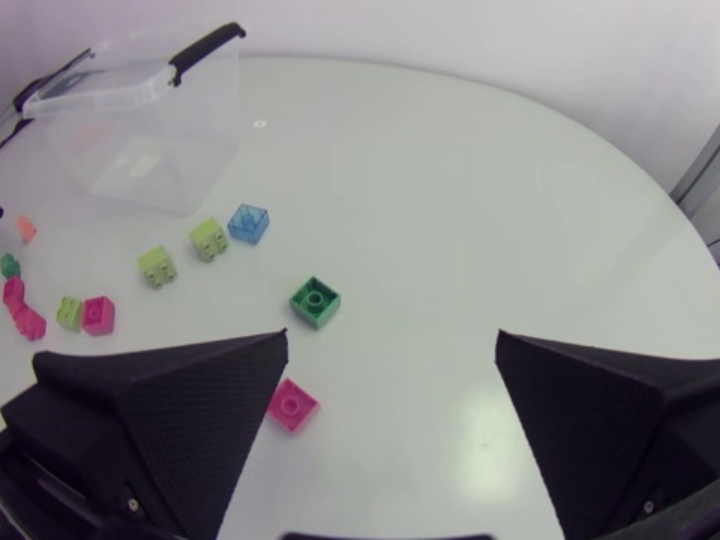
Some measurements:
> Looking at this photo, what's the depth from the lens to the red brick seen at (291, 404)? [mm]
About 230 mm.
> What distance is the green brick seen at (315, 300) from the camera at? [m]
About 0.288 m from the camera.
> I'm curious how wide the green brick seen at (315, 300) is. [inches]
About 1.5 in across.
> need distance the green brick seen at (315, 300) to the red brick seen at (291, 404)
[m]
Around 0.093 m, point to point.
